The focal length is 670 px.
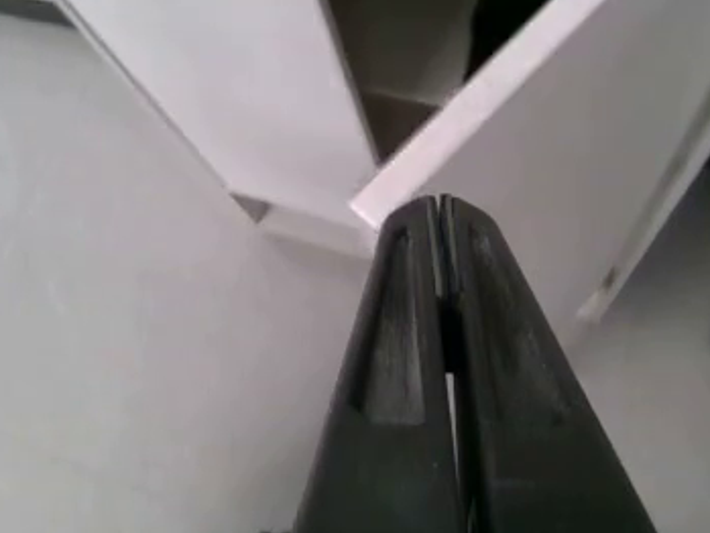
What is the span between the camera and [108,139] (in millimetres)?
1213

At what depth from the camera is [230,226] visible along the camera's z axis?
1107 mm

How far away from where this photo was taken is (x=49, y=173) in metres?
1.223

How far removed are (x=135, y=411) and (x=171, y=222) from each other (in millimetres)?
313

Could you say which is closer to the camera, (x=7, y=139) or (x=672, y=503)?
(x=672, y=503)

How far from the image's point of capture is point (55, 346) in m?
1.129

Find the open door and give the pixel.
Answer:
[637, 116]

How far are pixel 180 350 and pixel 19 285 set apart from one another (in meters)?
0.333

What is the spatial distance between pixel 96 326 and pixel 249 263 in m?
0.280

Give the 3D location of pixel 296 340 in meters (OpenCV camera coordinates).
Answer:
(-0.090, 0.112, 1.031)

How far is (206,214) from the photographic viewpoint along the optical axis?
3.689 feet

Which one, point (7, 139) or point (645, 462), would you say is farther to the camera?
point (7, 139)

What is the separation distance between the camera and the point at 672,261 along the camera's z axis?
3.100ft

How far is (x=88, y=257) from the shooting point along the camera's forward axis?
1154 mm

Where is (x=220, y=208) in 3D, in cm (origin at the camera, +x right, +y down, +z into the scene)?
(-22.3, -9.9, 112.0)

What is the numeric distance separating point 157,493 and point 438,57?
29.87 inches

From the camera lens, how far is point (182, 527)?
100.9cm
